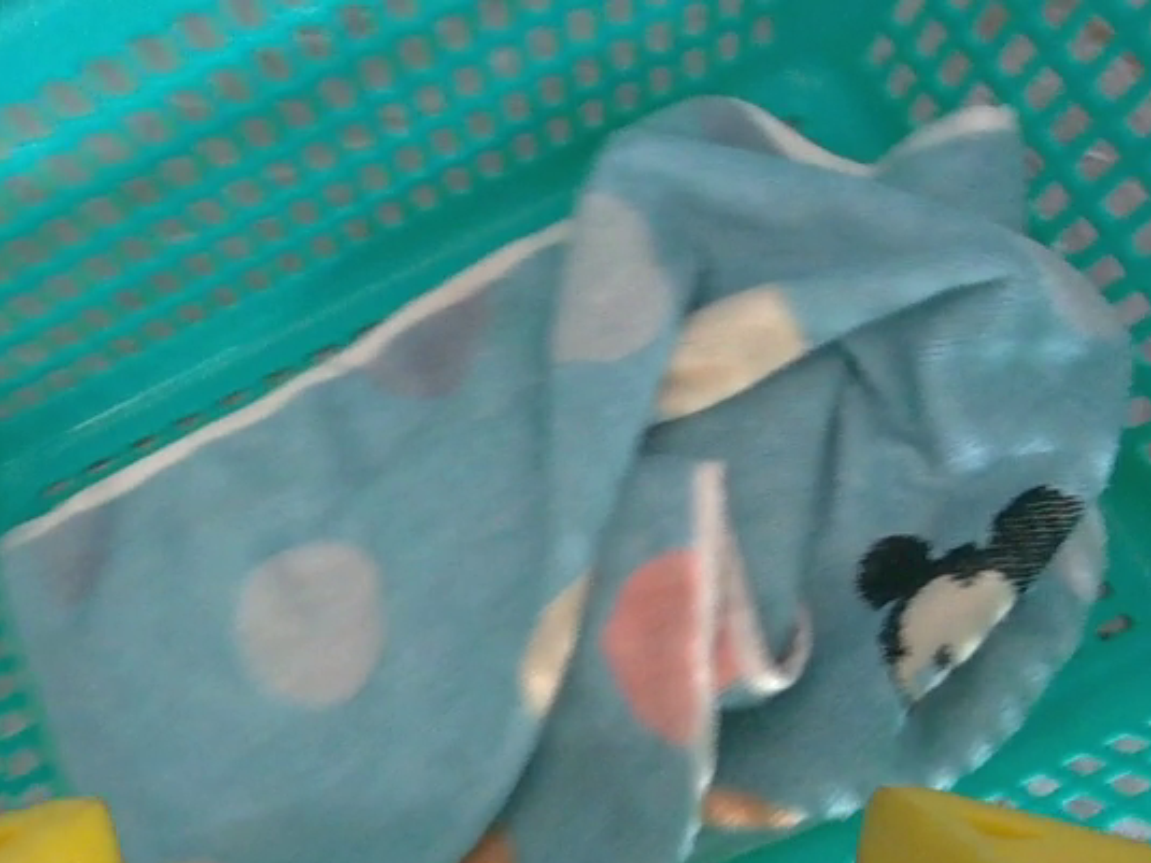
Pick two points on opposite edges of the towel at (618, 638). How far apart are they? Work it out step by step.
Actual size ≈ 16.7 cm
Edges: (413, 303), (746, 846)
Size in pixels = √((746 - 413)² + (846 - 303)²) = 637 px
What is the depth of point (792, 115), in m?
0.241
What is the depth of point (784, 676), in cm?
18.7
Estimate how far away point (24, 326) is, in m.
0.218
